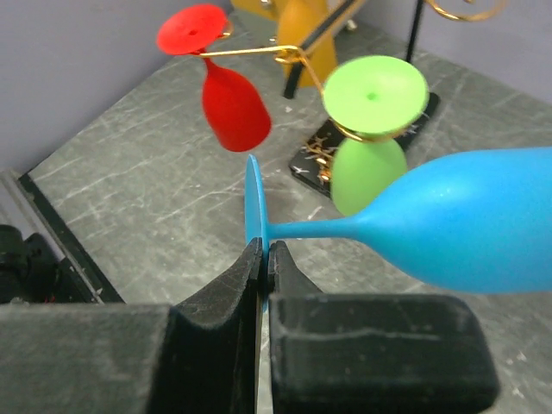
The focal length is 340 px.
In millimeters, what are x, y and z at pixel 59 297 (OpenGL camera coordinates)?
(-357, -148, -538)

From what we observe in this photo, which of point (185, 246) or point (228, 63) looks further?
point (228, 63)

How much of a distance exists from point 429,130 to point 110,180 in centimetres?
58.2

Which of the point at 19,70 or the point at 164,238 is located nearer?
the point at 164,238

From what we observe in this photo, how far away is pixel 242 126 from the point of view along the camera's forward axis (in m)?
0.43

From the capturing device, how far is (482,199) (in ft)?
0.49

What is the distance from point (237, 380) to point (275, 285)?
32 mm

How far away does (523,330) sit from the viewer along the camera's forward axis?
42.3 centimetres

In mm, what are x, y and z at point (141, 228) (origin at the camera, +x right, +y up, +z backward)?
(-239, -42, -576)

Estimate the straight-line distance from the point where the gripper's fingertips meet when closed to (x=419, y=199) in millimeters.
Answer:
71

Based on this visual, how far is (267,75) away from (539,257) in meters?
0.63

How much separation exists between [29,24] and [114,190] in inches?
12.17

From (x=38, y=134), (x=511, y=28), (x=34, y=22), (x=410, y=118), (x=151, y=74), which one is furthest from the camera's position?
(x=151, y=74)

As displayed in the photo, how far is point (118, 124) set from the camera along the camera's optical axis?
69.6cm

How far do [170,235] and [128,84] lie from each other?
1.346 ft

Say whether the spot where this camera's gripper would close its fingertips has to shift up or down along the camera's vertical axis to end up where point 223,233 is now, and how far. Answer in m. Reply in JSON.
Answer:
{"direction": "down", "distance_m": 0.029}

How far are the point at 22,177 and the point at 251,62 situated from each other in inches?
20.53

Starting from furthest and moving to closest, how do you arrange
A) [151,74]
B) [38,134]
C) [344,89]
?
[151,74]
[38,134]
[344,89]

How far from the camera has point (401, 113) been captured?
0.24 m

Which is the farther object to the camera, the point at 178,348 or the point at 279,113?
the point at 279,113

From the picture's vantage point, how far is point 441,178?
160 mm

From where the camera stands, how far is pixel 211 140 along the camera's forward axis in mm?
639

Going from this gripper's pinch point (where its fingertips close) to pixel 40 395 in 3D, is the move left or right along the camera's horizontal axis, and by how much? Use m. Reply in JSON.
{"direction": "left", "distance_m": 0.018}

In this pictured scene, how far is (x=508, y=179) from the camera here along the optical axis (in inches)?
5.94

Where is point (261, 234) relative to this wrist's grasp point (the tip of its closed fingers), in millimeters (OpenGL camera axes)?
(-6, 3, -5)

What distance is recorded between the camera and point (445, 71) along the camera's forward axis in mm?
626

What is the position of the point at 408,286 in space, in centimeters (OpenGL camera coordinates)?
(17.4, -11.4, -46.8)
